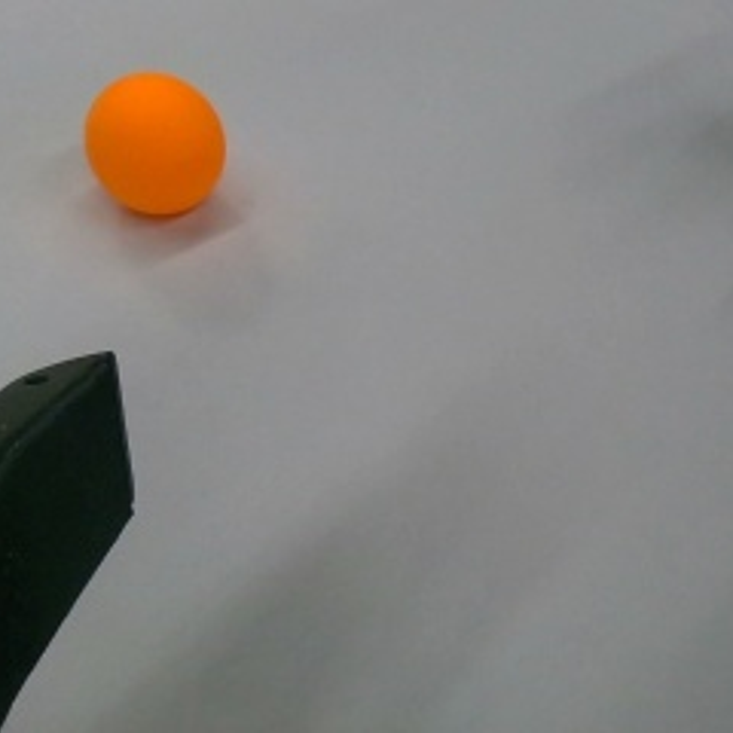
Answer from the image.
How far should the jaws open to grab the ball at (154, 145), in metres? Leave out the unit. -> 0.038
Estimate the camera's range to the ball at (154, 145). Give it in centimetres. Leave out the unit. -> 18.5
